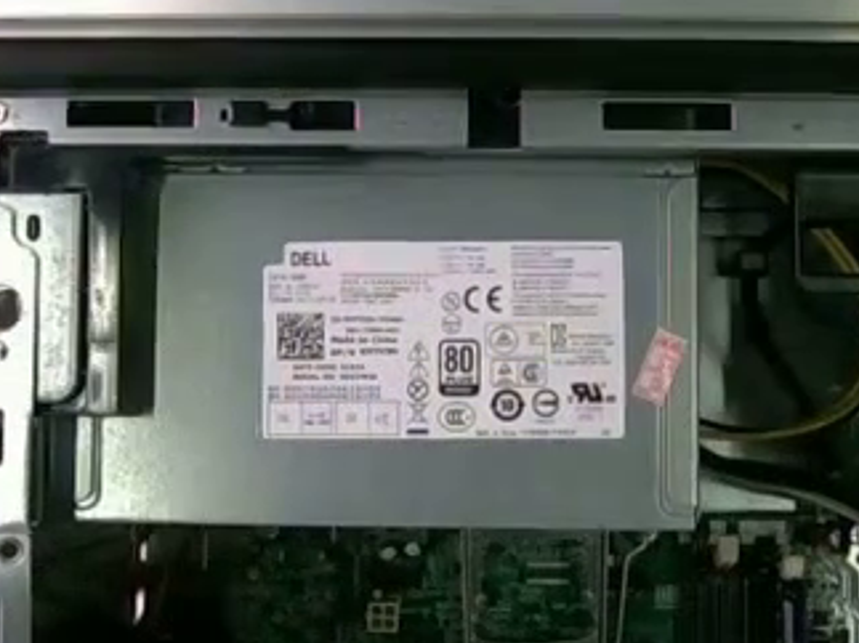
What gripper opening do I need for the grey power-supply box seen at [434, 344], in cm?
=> 7.7 cm, roughly.
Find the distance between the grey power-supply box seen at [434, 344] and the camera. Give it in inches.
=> About 8.9 in.
